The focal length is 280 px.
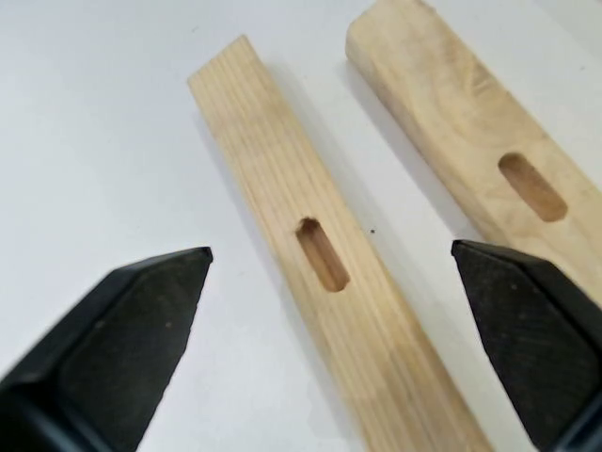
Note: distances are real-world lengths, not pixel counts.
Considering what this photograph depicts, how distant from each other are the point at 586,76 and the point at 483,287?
14.0 centimetres

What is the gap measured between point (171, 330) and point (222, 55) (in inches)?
5.72

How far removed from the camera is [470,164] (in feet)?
0.378

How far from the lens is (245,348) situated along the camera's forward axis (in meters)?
0.126

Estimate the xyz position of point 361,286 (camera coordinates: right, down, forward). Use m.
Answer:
(0.017, 0.018, 0.111)

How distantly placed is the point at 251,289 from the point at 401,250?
71 mm

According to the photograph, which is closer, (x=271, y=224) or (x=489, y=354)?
(x=489, y=354)

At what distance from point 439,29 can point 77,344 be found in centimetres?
17.1

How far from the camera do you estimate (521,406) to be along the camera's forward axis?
6.6 centimetres

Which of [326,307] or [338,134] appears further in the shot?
[338,134]

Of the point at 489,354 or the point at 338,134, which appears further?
the point at 338,134

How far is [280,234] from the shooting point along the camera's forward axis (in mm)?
122

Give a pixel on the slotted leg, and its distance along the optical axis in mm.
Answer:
(283, 188), 126 mm

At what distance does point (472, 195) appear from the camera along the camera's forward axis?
0.115 metres

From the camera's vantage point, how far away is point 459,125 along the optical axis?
120mm

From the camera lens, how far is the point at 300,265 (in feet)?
0.384

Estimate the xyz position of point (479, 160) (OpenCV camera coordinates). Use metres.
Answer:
(0.065, -0.032, 0.115)

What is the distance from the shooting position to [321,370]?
122 millimetres
